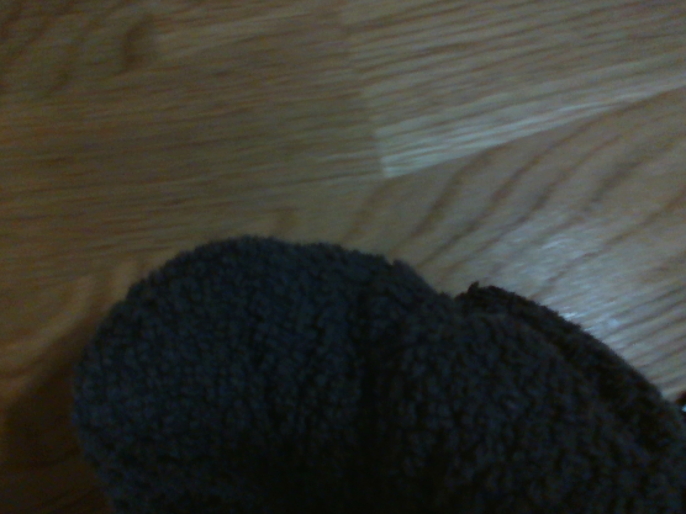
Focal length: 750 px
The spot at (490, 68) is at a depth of 19 cm.
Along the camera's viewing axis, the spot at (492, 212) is 18 cm out.
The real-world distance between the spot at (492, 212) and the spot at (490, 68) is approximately 4 cm.
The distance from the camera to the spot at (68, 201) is 17 cm.
